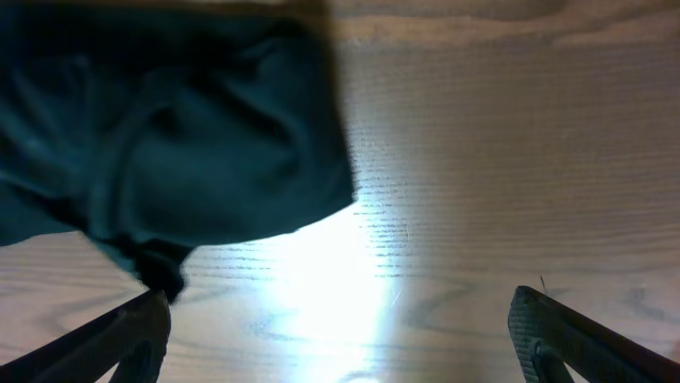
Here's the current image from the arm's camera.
Moving forward 200 mm along where it's aimed, does the hand stay short of the black fabric located at column 173, row 153?

No

how much do we shift the wrist sideways to center the fingers on the black fabric located at column 173, row 153
Use mm.

Estimate: 108 mm left.

